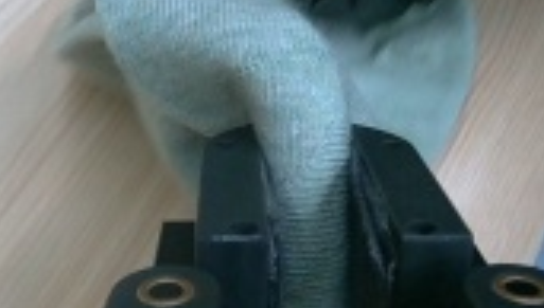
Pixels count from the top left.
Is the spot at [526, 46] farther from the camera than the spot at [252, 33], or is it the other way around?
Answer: The more distant is the spot at [526, 46].
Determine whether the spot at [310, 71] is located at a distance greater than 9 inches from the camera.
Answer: nope
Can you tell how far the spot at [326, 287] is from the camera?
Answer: It's 4.1 inches away.
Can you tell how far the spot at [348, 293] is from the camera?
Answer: Maybe 4.1 inches.
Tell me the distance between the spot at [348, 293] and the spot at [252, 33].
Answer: 1.6 inches or so.
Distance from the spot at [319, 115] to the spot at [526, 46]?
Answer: Roughly 4.4 inches.
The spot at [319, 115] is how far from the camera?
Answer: The depth is 4.0 inches.
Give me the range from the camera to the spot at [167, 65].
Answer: Maybe 4.6 inches.
